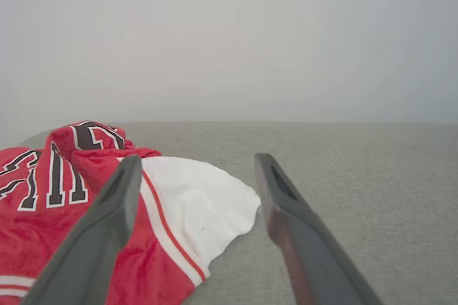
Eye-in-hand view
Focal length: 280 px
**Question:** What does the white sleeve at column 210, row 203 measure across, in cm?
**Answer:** 9.6 centimeters

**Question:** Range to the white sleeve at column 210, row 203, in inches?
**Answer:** 9.8 inches

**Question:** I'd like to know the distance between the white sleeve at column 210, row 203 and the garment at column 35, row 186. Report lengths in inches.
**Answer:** 5.7 inches

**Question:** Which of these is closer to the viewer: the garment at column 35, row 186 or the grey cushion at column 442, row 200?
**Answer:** the garment

